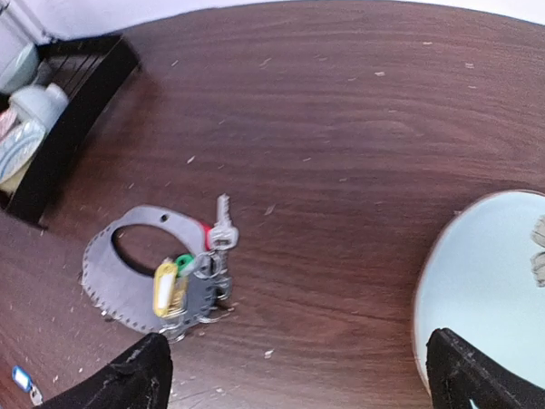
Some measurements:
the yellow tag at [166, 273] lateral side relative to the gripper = left
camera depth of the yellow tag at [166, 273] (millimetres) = 245
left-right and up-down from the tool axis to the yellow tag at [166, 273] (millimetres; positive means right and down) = [-112, 78]
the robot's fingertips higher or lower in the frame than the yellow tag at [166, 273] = lower
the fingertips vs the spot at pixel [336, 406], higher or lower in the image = higher
